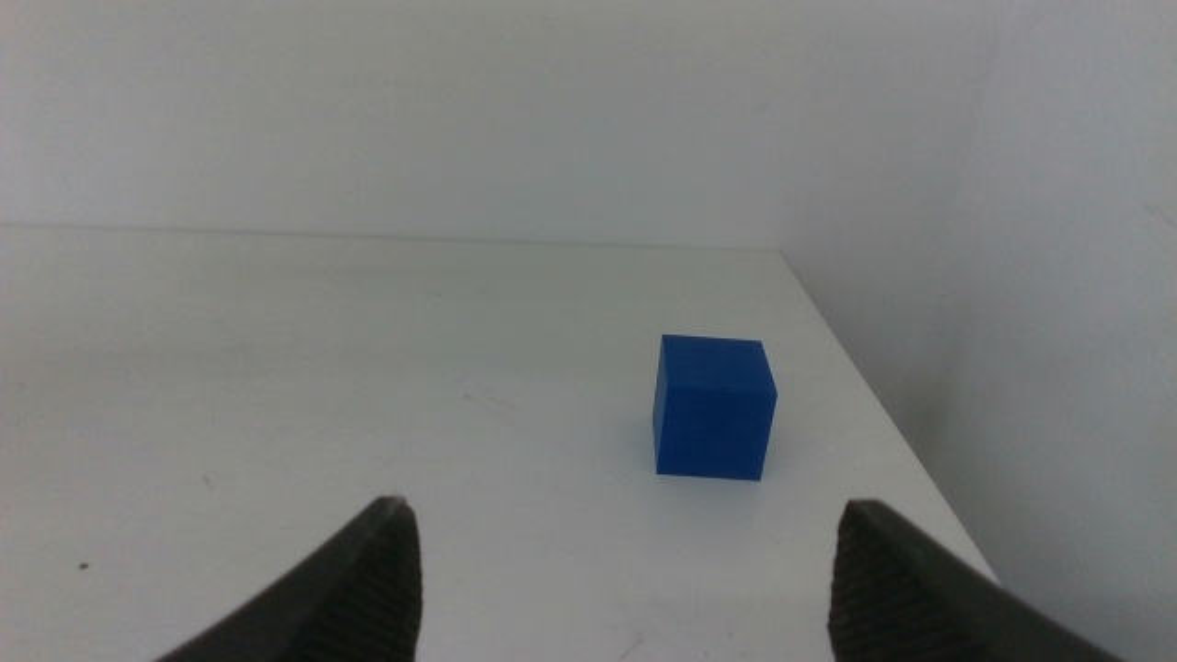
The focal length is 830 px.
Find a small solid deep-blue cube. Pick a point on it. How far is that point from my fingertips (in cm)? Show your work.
Where the fingertips would meet: at (627, 559), depth ≈ 11.9 cm
Small solid deep-blue cube: at (710, 405), depth ≈ 37.0 cm
Ahead = object depth − fingertip depth = 37.0 − 11.9 = 25.1 cm
Right of the fingertips ≈ 5.3 cm
Down from the fingertips ≈ -0.1 cm
Total distance = √(ahead² + right² + down²) = √(25.1² + 5.3² + (-0.1)²) = 25.7 cm
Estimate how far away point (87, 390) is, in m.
0.431
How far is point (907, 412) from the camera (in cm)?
72.1
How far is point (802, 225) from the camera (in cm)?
65.1
